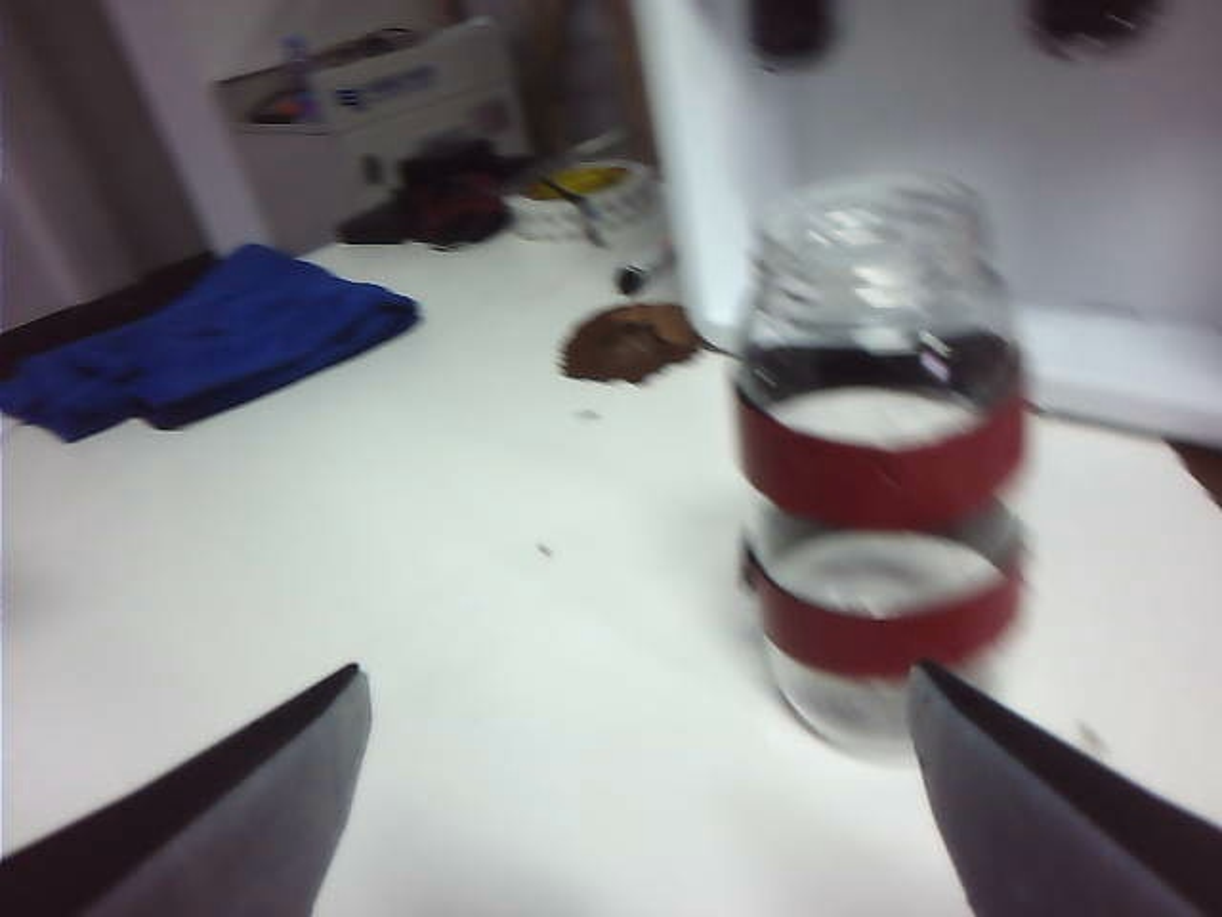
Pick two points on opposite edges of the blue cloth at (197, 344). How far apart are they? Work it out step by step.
Physical span ≈ 19.9 cm
Opposite edges: (25, 421), (342, 281)
Span in the image = √((342 - 25)² + (421 - 281)²) = 347 px
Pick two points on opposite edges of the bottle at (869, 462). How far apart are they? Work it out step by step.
Physical span ≈ 5.7 cm
Opposite edges: (743, 462), (1018, 462)
Span in the image = 1018 - 743 = 275 px
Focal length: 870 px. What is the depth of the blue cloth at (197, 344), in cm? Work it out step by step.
Depth = focal length · physical span / span in the image = 870 · 19.9 / 347 = 49.9 cm
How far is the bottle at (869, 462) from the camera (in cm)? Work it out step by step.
Depth = focal length · physical span / span in the image = 870 · 5.7 / 275 = 18.0 cm
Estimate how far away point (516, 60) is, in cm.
228.7
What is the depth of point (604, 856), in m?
0.210
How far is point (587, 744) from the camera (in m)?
0.240
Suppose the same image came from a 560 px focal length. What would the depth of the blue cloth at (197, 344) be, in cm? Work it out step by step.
Depth = focal length · physical span / span in the image = 560 · 19.9 / 347 = 32.1 cm
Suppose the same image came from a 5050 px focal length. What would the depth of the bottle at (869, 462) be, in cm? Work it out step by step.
Depth = focal length · physical span / span in the image = 5050 · 5.7 / 275 = 104.7 cm
